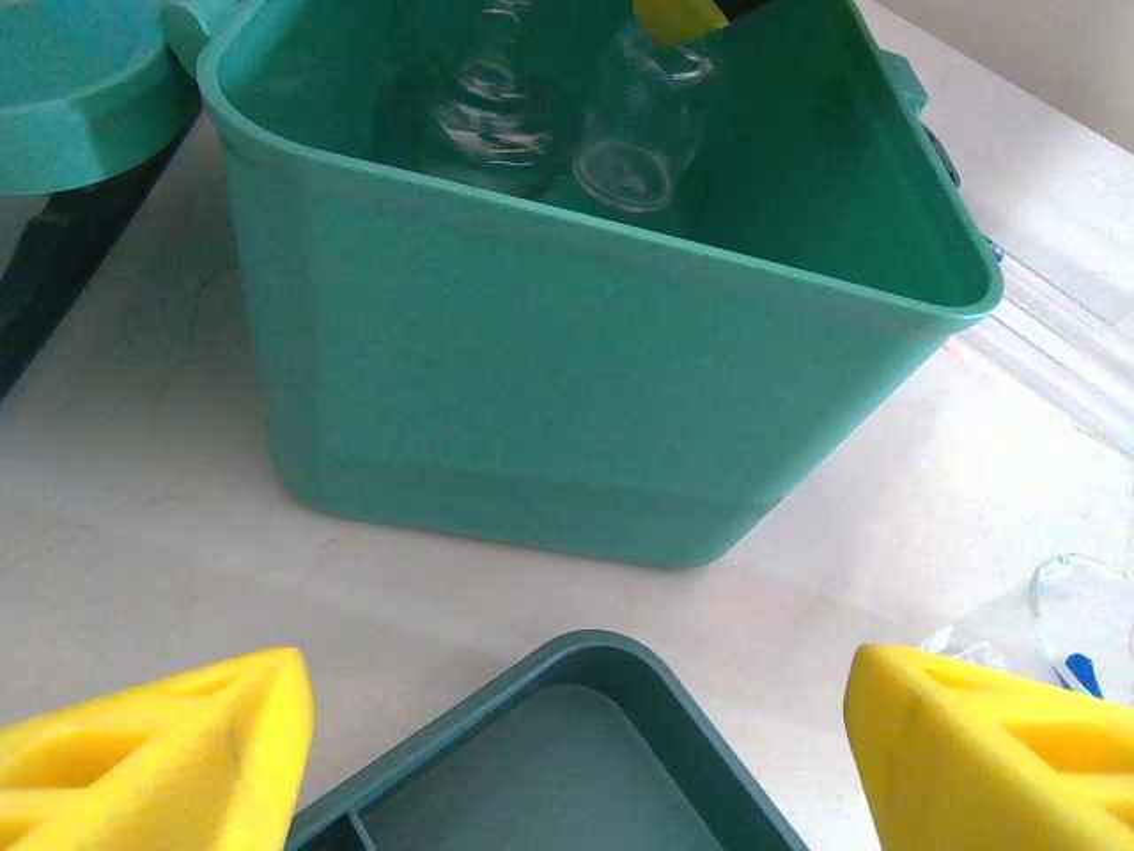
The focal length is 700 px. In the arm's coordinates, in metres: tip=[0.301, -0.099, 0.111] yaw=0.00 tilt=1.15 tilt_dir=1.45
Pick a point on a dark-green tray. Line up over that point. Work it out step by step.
Dark-green tray: pixel (585, 648)
Where the gripper would land: (479, 817)
Gap right in the image ≈ 0.020 m
Gap up in the image ≈ 0.033 m
Image right, in the arm's axes = (cos(yaw), sin(yaw)) = (cos(0.00), sin(0.00)) = (1.000, 0.000)
Image up, in the arm's axes = (-sin(yaw), cos(yaw)) = (0.000, 1.000)
Move = gap right * image right + gap up * image up = 0.020 * (1.000, 0.000) + 0.033 * (0.000, 1.000) = (0.020, 0.033) m
New position = tip + move = (0.301, -0.099) + (0.020, 0.033) = (0.321, -0.066) m
Length of the move = sqrt(0.020^2 + 0.033^2) = 0.039 m
Lined up already (within 0.02 m)? 0.039 >= 0.02, so no
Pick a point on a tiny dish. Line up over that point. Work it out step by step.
Tiny dish: pixel (1081, 612)
Where the gripper would land: (479, 817)
Gap right in the image ≈ 0.224 m
Gap up in the image ≈ 0.077 m
Image right, in the arm's axes = (cos(yaw), sin(yaw)) = (cos(0.00), sin(0.00)) = (1.000, 0.000)
Image up, in the arm's axes = (-sin(yaw), cos(yaw)) = (0.000, 1.000)
Move = gap right * image right + gap up * image up = 0.224 * (1.000, 0.000) + 0.077 * (0.000, 1.000) = (0.224, 0.077) m
New position = tip + move = (0.301, -0.099) + (0.224, 0.077) = (0.525, -0.022) m
Length of the move = sqrt(0.224^2 + 0.077^2) = 0.237 m
Lined up already (within 0.02 m)? 0.237 >= 0.02, so no
